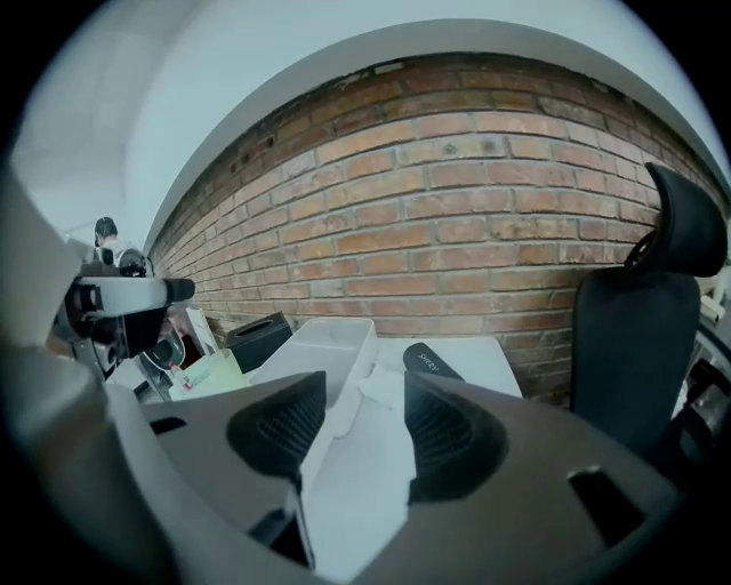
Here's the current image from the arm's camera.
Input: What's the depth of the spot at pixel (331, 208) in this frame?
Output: 395 mm
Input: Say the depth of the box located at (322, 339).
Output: 380 mm
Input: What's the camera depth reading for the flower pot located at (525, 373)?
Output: I'd need a view that shows the flower pot, and this one doesn't.
